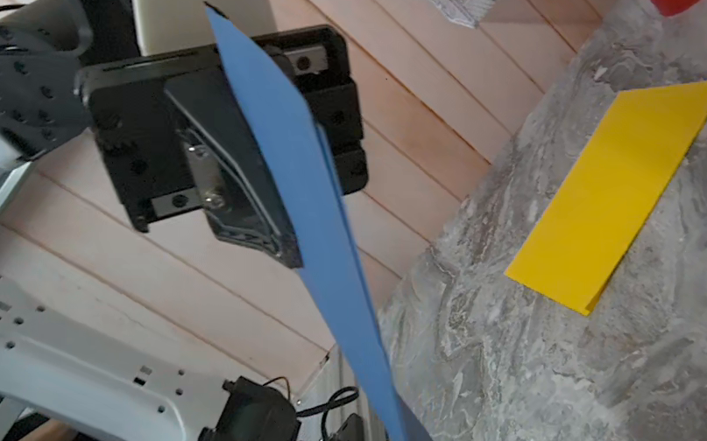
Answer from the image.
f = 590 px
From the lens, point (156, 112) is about 0.240 metres away.
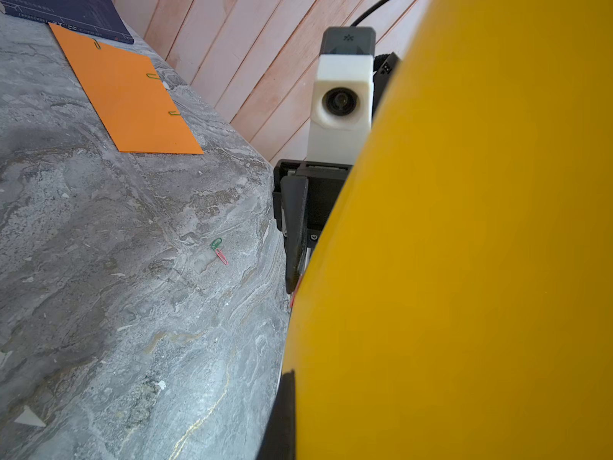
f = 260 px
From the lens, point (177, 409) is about 0.245 metres away.
